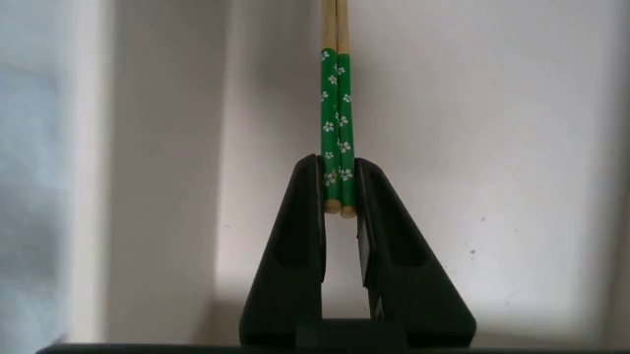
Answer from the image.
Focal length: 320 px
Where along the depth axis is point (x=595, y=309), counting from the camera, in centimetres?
24.6 cm
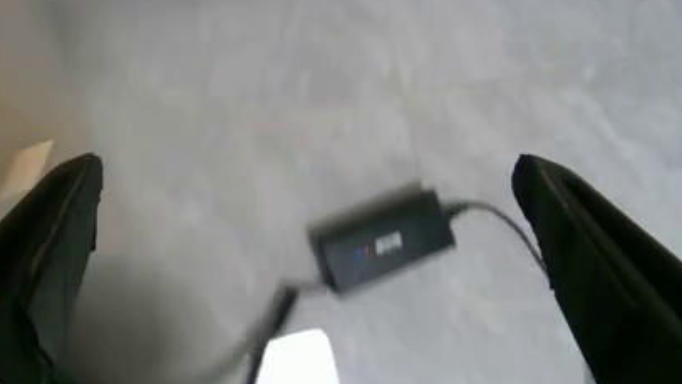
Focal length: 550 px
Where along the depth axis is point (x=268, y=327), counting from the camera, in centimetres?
80.9 cm
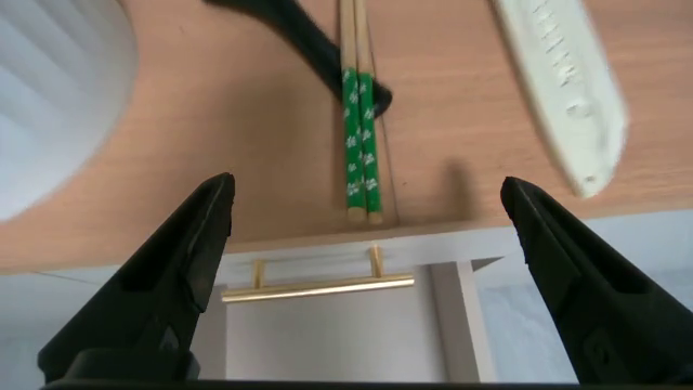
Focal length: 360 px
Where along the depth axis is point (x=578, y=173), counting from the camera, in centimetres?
18.5 cm
